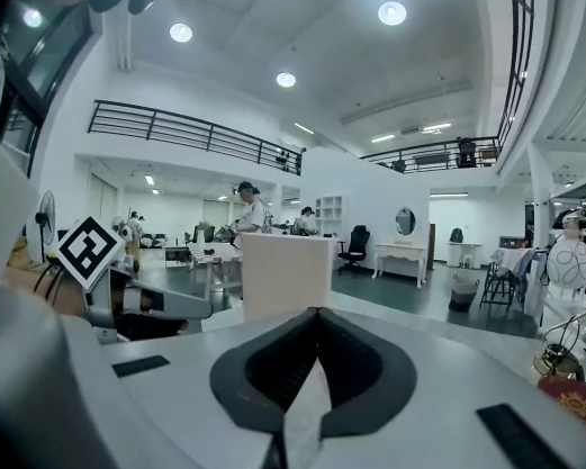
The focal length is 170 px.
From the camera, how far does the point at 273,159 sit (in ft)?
17.646

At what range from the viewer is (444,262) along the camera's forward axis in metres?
4.003

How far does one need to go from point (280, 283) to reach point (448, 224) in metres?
5.930

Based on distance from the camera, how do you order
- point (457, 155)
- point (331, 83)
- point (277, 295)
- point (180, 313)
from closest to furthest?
point (180, 313), point (277, 295), point (457, 155), point (331, 83)

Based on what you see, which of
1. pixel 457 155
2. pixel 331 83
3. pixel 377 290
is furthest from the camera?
pixel 331 83

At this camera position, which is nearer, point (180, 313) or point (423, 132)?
point (180, 313)

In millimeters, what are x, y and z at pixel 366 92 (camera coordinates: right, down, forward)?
(2436, -5056, 4515)

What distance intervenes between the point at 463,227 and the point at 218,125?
299.95 inches

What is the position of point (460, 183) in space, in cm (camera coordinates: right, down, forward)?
(426.1, -128.5, 298.5)

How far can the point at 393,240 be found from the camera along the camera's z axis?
3165 mm

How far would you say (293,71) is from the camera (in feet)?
13.234

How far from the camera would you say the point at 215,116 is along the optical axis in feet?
12.999

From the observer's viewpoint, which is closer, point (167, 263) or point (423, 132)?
point (167, 263)

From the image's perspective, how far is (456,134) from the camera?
4473mm

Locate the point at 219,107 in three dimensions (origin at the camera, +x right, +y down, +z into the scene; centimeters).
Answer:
(-218.3, -352.6, 399.1)

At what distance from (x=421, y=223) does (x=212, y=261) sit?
3.497 metres

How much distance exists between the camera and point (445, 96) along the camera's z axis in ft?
10.680

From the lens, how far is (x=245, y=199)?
2.107 m

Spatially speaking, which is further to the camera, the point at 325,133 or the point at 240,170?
the point at 325,133

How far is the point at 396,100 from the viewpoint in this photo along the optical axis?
4449mm

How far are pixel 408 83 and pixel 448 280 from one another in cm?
604.1

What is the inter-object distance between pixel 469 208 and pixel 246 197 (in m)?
5.901

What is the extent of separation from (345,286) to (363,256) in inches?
38.18
